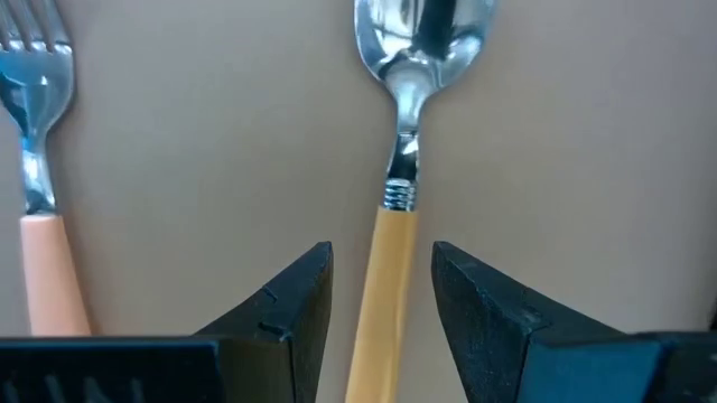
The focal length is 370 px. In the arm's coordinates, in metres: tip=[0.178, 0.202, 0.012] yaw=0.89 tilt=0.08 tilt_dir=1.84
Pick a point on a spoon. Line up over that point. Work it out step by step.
Spoon: at (391, 224)
Going straight down, the gripper lands at: (384, 244)
Error right in the image: about 0.002 m
Error up in the image: about 0.007 m
Image right, in the arm's axes = (cos(yaw), sin(yaw)) = (cos(0.89), sin(0.89)) = (0.629, 0.777)
Image up, in the arm's axes = (-sin(yaw), cos(yaw)) = (-0.777, 0.629)
Move = error right * image right + error up * image up = 0.002 * (0.629, 0.777) + 0.007 * (-0.777, 0.629) = (-0.004, 0.006) m
Goal = tip + move = (0.178, 0.202) + (-0.004, 0.006) = (0.174, 0.208) m
Distance to move = sqrt((-0.004)^2 + 0.006^2) = 0.007 m
Lined up before the move (within 0.02 m)? 0.007 < 0.02, so yes
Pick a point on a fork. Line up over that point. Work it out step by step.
Fork: at (40, 202)
Going straight down, the gripper lands at: (384, 244)
Error right in the image: about -0.113 m
Error up in the image: about 0.015 m
Image right, in the arm's axes = (cos(yaw), sin(yaw)) = (cos(0.89), sin(0.89)) = (0.629, 0.777)
Image up, in the arm's axes = (-sin(yaw), cos(yaw)) = (-0.777, 0.629)
Move = error right * image right + error up * image up = -0.113 * (0.629, 0.777) + 0.015 * (-0.777, 0.629) = (-0.083, -0.078) m
Goal = tip + move = (0.178, 0.202) + (-0.083, -0.078) = (0.095, 0.124) m
Distance to move = sqrt((-0.083)^2 + (-0.078)^2) = 0.114 m
Lined up before the move (within 0.02 m)? 0.114 >= 0.02, so no
